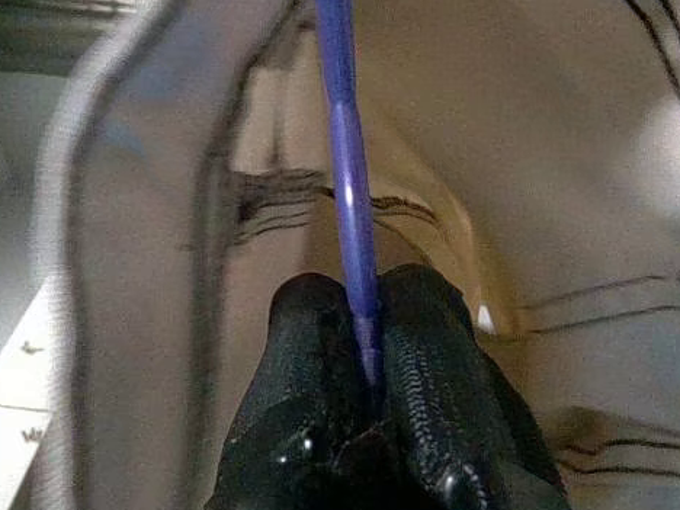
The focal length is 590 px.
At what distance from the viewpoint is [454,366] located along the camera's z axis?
0.067 metres

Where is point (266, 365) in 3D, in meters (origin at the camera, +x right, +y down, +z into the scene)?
(-0.009, 0.014, 0.072)

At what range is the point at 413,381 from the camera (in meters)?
0.066

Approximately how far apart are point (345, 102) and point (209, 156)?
0.116 feet

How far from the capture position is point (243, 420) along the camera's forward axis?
67 mm

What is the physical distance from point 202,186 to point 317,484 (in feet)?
0.222

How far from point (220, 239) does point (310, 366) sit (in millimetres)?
56

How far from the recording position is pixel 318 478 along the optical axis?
0.188ft

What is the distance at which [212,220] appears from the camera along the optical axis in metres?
0.114

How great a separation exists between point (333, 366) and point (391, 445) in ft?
0.035

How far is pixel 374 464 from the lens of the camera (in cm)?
6.2

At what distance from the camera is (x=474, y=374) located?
2.63 inches

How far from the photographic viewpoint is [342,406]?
0.064 m

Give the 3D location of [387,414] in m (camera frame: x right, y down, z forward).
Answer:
(0.006, 0.019, 0.071)

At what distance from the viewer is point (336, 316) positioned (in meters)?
0.077

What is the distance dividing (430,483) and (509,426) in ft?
0.035

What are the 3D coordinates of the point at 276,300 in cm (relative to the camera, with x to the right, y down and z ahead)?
(-0.9, 0.7, 8.6)
